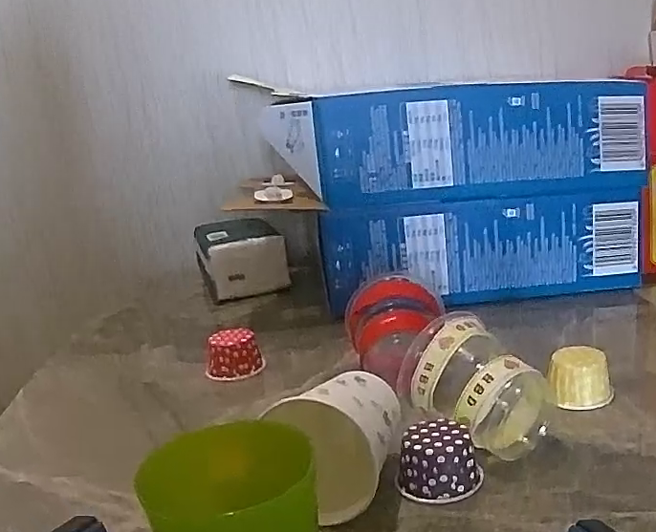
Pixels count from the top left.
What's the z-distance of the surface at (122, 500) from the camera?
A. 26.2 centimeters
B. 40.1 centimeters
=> B. 40.1 centimeters
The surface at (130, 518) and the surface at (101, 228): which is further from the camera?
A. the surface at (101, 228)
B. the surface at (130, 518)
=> A. the surface at (101, 228)
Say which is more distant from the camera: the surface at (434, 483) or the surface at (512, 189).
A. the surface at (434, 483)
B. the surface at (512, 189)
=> B. the surface at (512, 189)
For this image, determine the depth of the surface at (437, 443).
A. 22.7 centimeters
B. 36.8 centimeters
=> B. 36.8 centimeters
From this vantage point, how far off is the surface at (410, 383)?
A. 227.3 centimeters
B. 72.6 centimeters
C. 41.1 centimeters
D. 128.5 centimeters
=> C. 41.1 centimeters
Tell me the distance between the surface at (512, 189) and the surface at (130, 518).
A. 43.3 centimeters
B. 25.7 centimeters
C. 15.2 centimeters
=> A. 43.3 centimeters
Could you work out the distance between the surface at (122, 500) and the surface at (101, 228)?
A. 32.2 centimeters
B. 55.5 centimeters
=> B. 55.5 centimeters
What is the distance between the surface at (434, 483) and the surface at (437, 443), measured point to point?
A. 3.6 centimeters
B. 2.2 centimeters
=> B. 2.2 centimeters
